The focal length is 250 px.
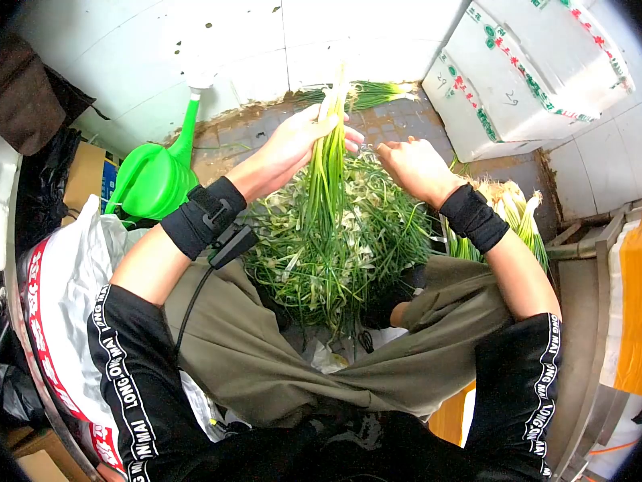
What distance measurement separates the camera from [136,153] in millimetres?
540

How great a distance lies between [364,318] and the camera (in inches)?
30.13

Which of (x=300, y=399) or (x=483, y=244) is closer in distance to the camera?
(x=483, y=244)

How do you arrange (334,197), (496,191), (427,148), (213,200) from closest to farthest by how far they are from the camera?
(213,200) → (427,148) → (334,197) → (496,191)

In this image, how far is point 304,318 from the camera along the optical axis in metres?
0.751

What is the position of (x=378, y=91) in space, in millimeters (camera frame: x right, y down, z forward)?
(223, -573, 798)

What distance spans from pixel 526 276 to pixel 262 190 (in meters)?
0.341

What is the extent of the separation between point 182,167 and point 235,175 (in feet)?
1.747

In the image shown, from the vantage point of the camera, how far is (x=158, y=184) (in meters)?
0.543

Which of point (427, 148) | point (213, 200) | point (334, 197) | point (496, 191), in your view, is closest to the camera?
point (213, 200)

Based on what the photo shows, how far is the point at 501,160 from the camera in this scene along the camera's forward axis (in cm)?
88.0

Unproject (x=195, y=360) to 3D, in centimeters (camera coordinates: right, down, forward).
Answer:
(-16.1, 15.3, 25.8)

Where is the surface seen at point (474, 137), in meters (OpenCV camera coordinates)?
(0.546, -0.368, 0.692)

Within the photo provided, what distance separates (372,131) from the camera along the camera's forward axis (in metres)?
0.850

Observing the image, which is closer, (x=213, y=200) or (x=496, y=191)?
(x=213, y=200)

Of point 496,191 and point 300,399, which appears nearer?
point 300,399

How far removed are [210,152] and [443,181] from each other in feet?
2.639

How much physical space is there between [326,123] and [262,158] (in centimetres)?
9.2

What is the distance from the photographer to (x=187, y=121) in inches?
22.95

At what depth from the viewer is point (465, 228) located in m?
0.281

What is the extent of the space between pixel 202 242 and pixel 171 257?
1.61 inches

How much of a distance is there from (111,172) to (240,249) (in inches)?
26.85

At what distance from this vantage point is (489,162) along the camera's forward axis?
34.46 inches
